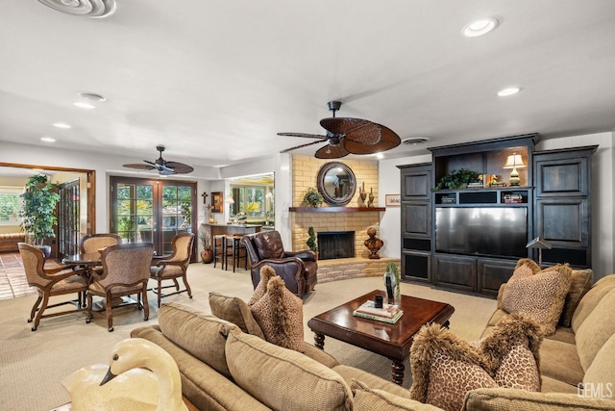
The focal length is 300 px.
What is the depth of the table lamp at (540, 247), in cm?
334.3
